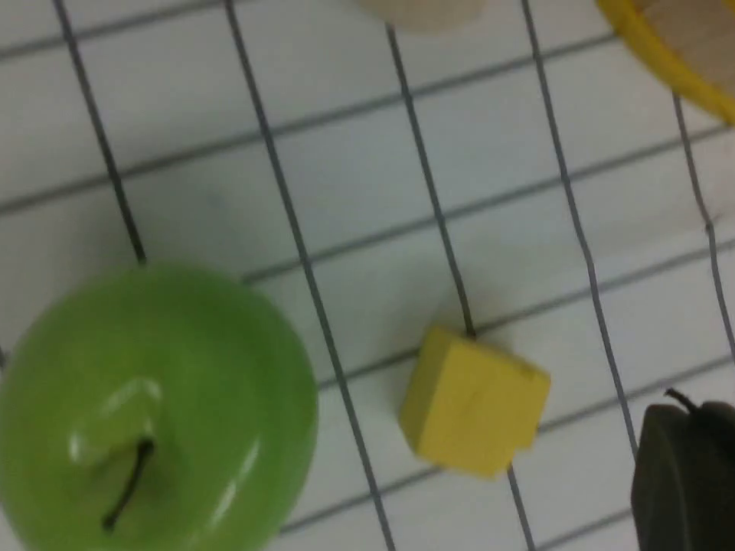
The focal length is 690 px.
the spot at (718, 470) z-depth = 9.1 centimeters.
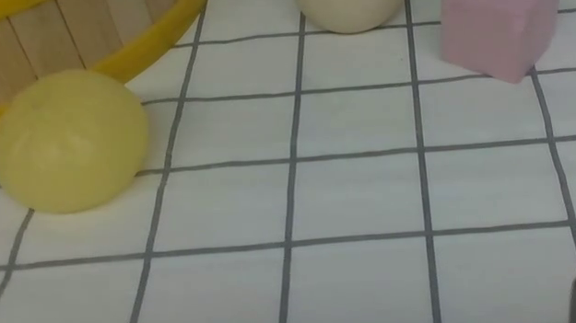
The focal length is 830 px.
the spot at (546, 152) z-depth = 29.6 centimeters.
